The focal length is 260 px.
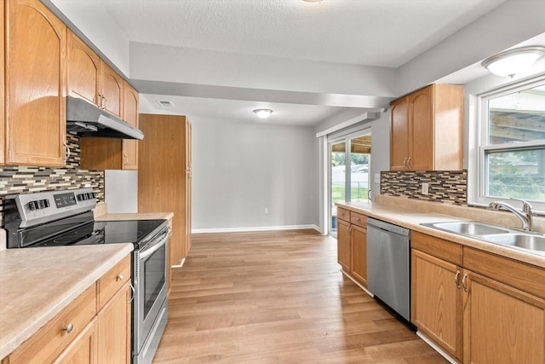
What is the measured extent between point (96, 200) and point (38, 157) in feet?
4.01

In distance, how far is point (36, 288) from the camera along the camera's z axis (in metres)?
0.91

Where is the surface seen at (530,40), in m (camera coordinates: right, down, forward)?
(1.68, -0.92, 1.68)

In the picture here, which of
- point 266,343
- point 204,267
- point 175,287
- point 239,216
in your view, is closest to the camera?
point 266,343

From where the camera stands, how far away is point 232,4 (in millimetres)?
1840

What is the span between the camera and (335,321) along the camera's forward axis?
230cm

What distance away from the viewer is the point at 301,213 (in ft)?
20.0

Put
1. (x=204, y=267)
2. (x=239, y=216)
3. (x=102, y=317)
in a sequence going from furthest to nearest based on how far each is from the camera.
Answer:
(x=239, y=216) → (x=204, y=267) → (x=102, y=317)

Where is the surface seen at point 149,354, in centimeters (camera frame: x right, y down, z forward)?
(-81, 113, 170)

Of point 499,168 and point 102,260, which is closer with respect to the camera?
point 102,260

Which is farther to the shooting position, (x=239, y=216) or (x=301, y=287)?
(x=239, y=216)

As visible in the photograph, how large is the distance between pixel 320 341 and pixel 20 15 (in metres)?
2.65

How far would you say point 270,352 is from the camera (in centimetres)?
190

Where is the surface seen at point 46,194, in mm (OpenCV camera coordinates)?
(-1467, 83, 1675)

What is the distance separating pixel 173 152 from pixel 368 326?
3017 millimetres

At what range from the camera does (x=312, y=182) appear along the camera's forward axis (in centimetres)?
612

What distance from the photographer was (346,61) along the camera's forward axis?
275 cm

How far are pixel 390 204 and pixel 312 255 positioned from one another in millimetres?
1532

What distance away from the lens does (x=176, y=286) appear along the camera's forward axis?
300 cm

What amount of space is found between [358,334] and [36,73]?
270cm

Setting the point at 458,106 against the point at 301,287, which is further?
the point at 301,287

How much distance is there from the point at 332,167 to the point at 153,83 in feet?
13.0

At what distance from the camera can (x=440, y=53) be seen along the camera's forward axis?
7.67 ft
